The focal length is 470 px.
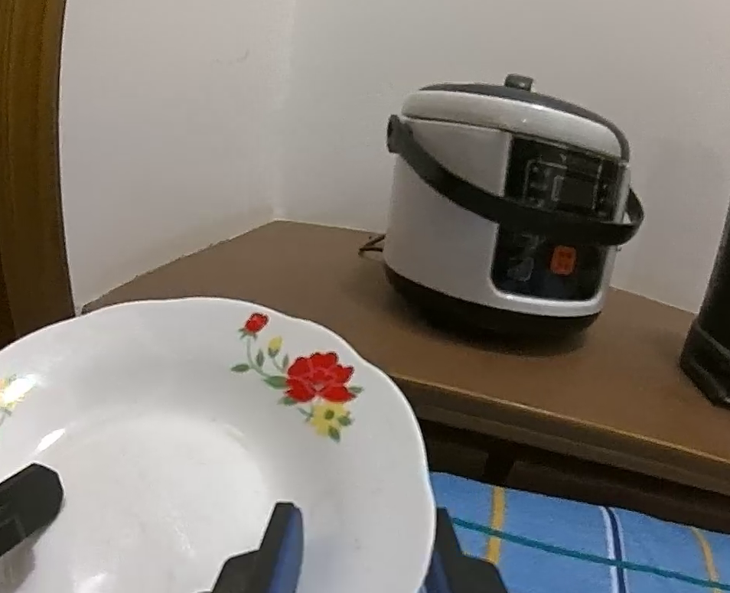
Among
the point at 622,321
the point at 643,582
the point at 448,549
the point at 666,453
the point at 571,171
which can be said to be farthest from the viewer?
the point at 622,321

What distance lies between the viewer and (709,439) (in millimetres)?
271

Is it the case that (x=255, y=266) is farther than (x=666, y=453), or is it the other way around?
(x=255, y=266)

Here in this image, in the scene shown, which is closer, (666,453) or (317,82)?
(666,453)

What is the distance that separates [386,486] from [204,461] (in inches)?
2.61

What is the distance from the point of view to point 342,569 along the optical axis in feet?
0.328

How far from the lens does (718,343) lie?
1.096 ft

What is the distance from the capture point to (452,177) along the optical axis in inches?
12.63

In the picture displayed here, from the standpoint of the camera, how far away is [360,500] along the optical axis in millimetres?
117

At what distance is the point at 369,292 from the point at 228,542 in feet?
1.128

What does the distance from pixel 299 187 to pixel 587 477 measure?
0.575 m

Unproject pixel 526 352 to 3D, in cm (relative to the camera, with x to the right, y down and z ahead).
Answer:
(13.2, 4.2, 36.4)

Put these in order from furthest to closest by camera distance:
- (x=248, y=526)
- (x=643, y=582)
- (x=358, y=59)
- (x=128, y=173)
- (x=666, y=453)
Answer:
(x=358, y=59)
(x=128, y=173)
(x=666, y=453)
(x=643, y=582)
(x=248, y=526)

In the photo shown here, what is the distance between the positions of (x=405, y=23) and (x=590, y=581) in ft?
2.207

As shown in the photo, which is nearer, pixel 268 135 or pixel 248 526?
pixel 248 526

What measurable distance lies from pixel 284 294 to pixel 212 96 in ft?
0.883

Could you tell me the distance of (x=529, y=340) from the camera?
0.388m

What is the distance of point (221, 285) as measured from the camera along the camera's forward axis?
437mm

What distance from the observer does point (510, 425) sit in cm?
29.0

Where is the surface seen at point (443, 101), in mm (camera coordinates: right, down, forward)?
(58, -150, 330)

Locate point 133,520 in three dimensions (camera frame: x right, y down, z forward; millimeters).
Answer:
(-74, 67, 122)

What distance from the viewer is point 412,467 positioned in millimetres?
117

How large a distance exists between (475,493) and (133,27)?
0.476 meters
